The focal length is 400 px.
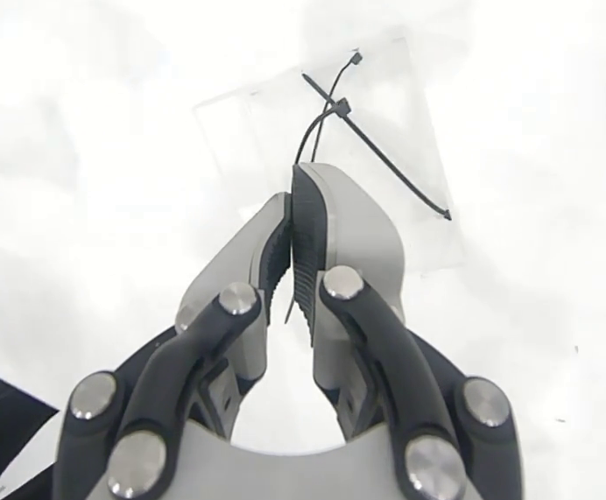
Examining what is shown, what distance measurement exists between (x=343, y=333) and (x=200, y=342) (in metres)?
0.03

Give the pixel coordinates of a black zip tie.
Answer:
(342, 107)

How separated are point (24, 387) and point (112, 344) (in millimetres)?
151

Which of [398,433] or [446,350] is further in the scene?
[446,350]

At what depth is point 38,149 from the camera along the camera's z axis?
9.99 inches

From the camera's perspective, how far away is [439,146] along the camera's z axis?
0.566 ft

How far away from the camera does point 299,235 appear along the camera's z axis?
11.1cm

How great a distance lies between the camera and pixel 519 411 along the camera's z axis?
22.7 cm

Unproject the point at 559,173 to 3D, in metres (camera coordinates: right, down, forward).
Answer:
(0.107, -0.033, 0.163)

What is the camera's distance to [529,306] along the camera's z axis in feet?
0.65

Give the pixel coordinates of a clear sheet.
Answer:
(394, 116)

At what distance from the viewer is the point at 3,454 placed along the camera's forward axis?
0.68m

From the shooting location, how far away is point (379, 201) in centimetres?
19.4

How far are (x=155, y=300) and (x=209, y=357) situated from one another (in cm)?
22.7

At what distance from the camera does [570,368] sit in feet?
0.67

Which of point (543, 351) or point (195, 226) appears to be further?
point (195, 226)

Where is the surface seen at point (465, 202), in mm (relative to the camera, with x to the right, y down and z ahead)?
(75, -23, 181)

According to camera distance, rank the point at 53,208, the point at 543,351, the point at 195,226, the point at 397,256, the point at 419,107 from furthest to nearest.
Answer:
1. the point at 53,208
2. the point at 195,226
3. the point at 543,351
4. the point at 419,107
5. the point at 397,256

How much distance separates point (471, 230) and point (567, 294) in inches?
1.99
